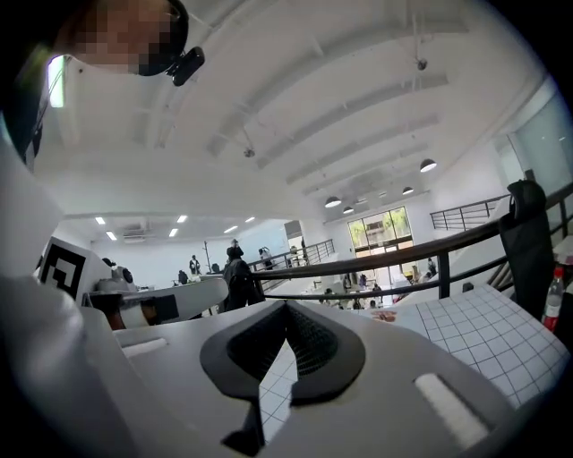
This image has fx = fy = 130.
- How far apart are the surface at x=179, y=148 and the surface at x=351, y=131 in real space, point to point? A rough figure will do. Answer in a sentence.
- The vector from the surface at x=179, y=148 to the surface at x=351, y=131 has a length of 4.0 metres.
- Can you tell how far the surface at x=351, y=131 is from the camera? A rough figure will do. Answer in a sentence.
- The distance from the camera to the surface at x=351, y=131 is 2.8 metres.
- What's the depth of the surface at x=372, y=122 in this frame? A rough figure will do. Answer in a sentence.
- The picture puts the surface at x=372, y=122 at a depth of 2.5 metres.
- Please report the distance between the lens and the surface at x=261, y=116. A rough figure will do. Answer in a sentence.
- Along the camera's viewing axis, the surface at x=261, y=116 is 2.1 metres out.
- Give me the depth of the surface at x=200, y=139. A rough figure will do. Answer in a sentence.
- Looking through the camera, the surface at x=200, y=139 is about 2.1 metres away.
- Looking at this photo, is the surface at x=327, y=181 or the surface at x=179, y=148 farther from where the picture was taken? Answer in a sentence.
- Of the surface at x=327, y=181 and the surface at x=179, y=148, the more distant from the viewpoint is the surface at x=327, y=181.
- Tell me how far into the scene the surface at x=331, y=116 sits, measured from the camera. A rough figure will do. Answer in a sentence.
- Measured from the camera, the surface at x=331, y=116 is 2.3 metres away.
